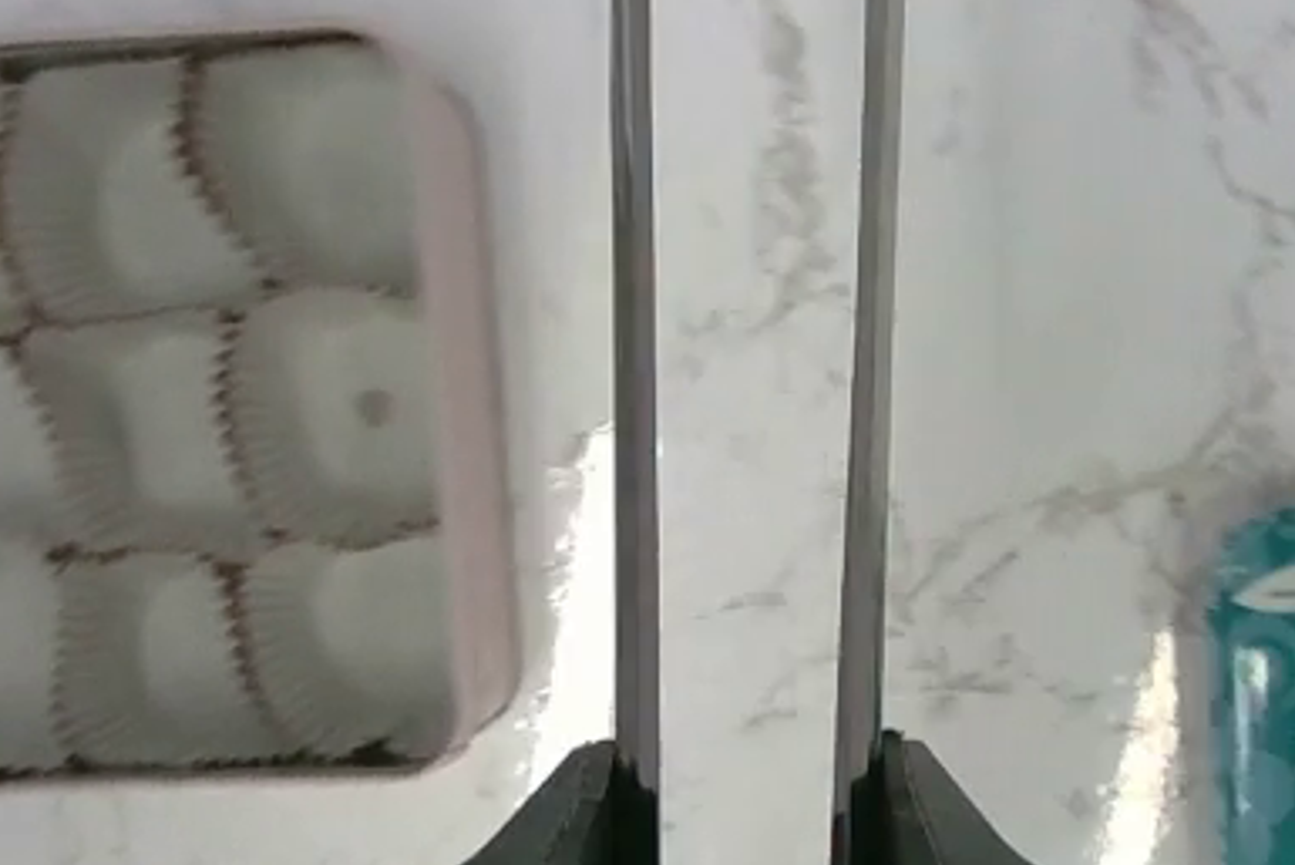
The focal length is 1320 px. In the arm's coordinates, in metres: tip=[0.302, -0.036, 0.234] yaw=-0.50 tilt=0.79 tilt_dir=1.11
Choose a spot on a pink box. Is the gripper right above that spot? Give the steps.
Pink box: pixel (469, 405)
Where the gripper would land: (787, 608)
Offset right in the image ≈ -0.078 m
Offset up in the image ≈ 0.054 m
Image right, in the arm's axes = (cos(yaw), sin(yaw)) = (cos(-0.50), sin(-0.50)) = (0.878, -0.479)
Image up, in the arm's axes = (-sin(yaw), cos(yaw)) = (0.479, 0.878)
Move = offset right · image right + offset up · image up = -0.078 · (0.878, -0.479) + 0.054 · (0.479, 0.878) = (-0.043, 0.085) m
Goal = tip + move = (0.302, -0.036) + (-0.043, 0.085) = (0.259, 0.049) m
Length of the move = √((-0.043)² + 0.085²) = 0.095 m
Lined up (within 0.02 m)? 0.095 ≥ 0.02, so no
